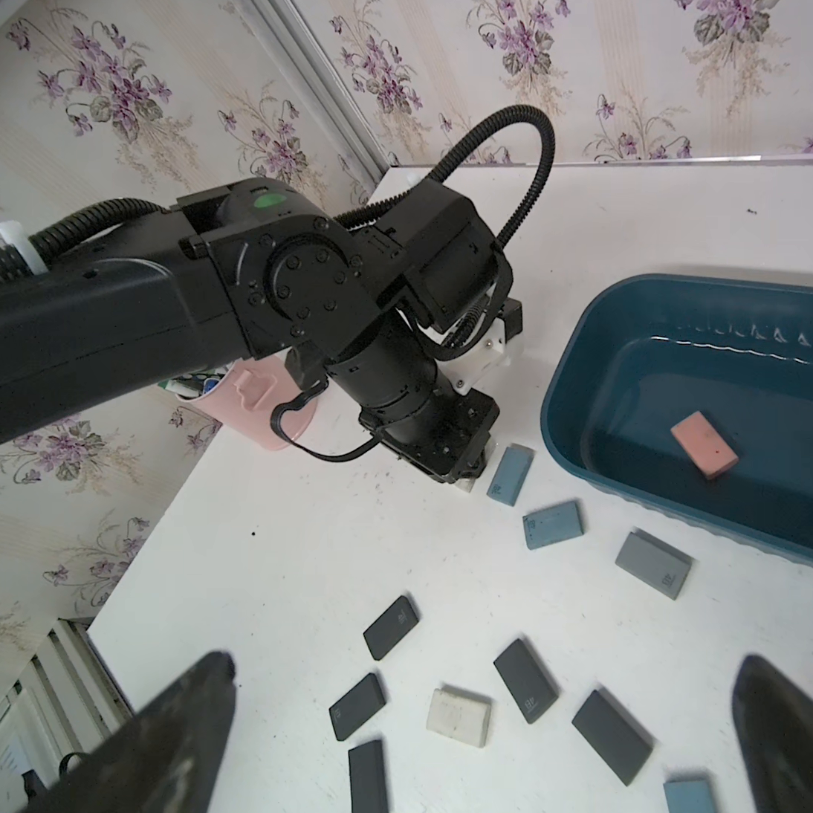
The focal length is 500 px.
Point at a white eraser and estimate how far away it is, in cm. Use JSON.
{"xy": [455, 712], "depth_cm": 36.1}
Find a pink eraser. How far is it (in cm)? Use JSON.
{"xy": [698, 436], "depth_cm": 36.9}
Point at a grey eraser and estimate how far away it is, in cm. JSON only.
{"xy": [654, 560], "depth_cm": 34.8}
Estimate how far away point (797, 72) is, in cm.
43.9
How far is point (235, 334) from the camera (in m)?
0.230
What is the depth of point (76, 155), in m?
0.540
